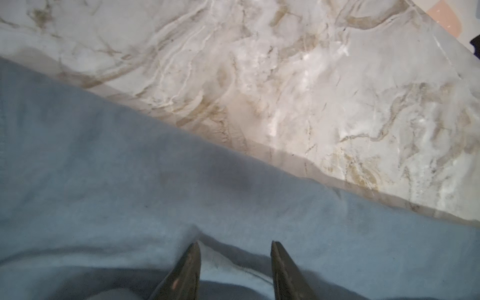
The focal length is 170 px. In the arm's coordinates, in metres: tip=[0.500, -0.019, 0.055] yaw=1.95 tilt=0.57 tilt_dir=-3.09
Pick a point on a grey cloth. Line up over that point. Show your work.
Grey cloth: pixel (117, 188)
Where the gripper would land: (224, 229)
Gap right in the picture ≈ -0.078 m
Gap up in the picture ≈ 0.032 m
Picture right, in the arm's axes = (cos(yaw), sin(yaw)) = (cos(1.95), sin(1.95)) = (-0.370, 0.929)
Picture up, in the arm's axes = (-sin(yaw), cos(yaw)) = (-0.929, -0.370)
Move = gap right · picture right + gap up · picture up = -0.078 · (-0.370, 0.929) + 0.032 · (-0.929, -0.370) = (-0.001, -0.084) m
Target = tip + move = (0.500, -0.019) + (-0.001, -0.084) = (0.499, -0.103) m
Distance to move = √((-0.001)² + (-0.084)²) = 0.084 m
Lined up before moving (within 0.02 m)? 0.084 ≥ 0.02, so no
